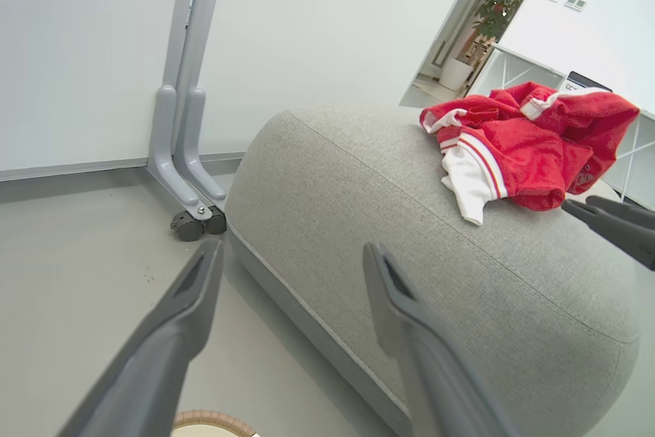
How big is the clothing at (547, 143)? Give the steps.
True size: about 21.1 cm
Edge pixels: (443, 167), (629, 125)
Size in pixels = sqrt((629 - 443)^2 + (167 - 125)^2) = 191 px
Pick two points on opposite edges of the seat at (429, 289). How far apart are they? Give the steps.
True size: about 52.7 cm
Edge pixels: (240, 164), (608, 408)
Size in pixels = sqrt((608 - 240)^2 + (408 - 164)^2) = 442 px
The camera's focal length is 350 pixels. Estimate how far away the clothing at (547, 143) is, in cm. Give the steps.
Distance = focal length * true size / size in pixels = 350 * 21.1 / 191 = 38.7 cm
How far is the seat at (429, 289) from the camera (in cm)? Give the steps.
Distance = focal length * true size / size in pixels = 350 * 52.7 / 442 = 41.7 cm
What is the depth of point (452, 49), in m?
4.24
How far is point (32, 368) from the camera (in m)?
0.42
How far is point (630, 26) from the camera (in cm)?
261.8
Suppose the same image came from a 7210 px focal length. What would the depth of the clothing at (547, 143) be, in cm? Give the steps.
Distance = focal length * true size / size in pixels = 7210 * 21.1 / 191 = 796.5 cm
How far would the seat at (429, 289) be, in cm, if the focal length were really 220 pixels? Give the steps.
Distance = focal length * true size / size in pixels = 220 * 52.7 / 442 = 26.2 cm
